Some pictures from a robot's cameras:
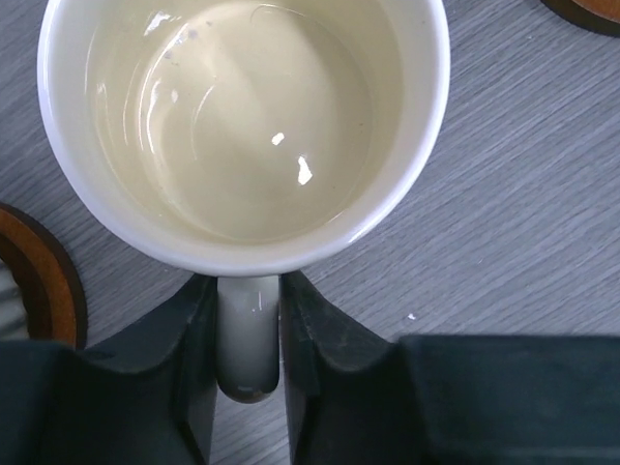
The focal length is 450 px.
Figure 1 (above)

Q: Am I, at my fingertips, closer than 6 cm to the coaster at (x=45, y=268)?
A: no
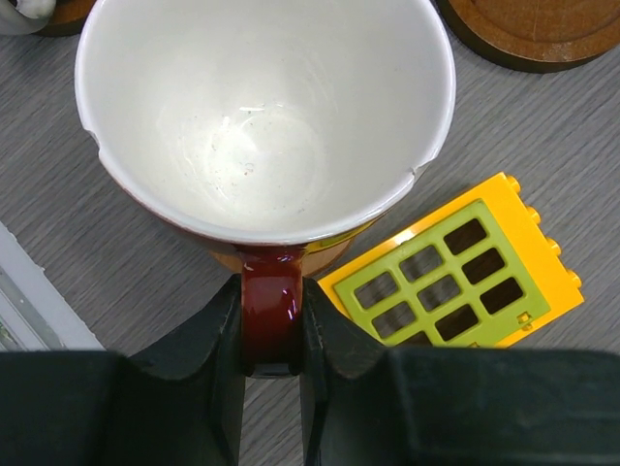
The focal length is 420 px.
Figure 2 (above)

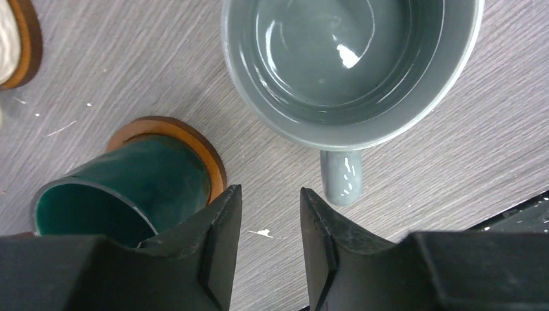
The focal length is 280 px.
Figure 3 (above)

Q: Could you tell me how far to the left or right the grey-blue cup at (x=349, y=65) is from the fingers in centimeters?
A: right: 5.4 cm
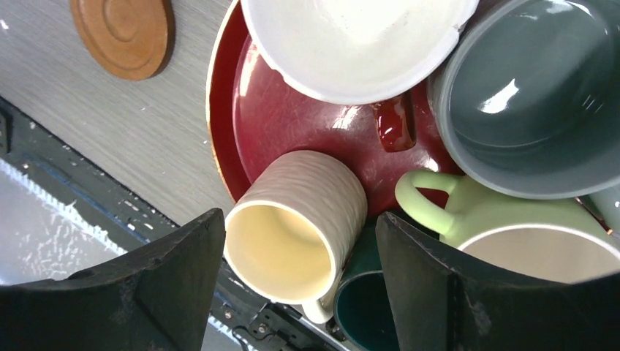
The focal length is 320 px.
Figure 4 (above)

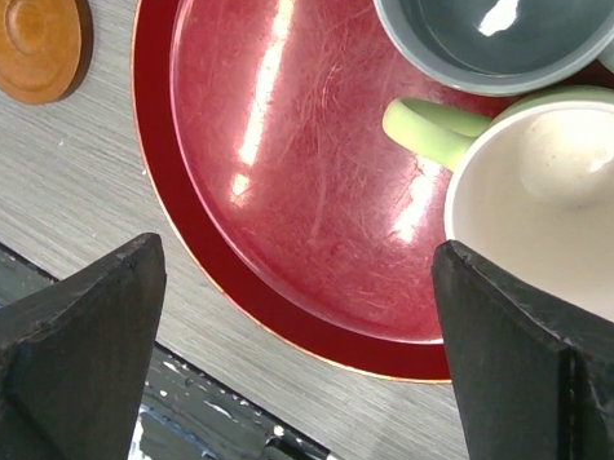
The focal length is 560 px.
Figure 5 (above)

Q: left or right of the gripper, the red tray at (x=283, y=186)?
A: left
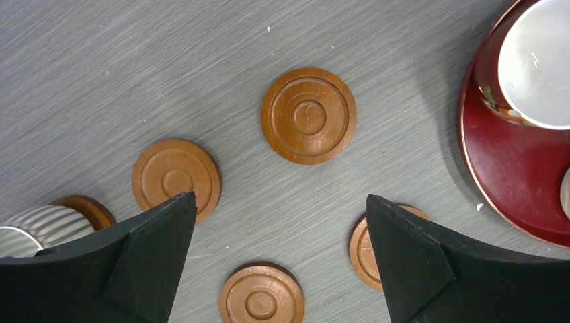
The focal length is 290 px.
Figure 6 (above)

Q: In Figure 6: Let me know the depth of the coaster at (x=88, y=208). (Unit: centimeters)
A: 36.1 cm
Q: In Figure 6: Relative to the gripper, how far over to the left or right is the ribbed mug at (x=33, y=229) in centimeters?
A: left: 25.5 cm
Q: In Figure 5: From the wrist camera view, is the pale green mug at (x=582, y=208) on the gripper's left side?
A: no
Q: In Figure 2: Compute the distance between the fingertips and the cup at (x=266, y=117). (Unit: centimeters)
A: 6.3 cm
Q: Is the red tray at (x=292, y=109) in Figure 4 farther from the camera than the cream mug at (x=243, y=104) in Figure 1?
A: yes
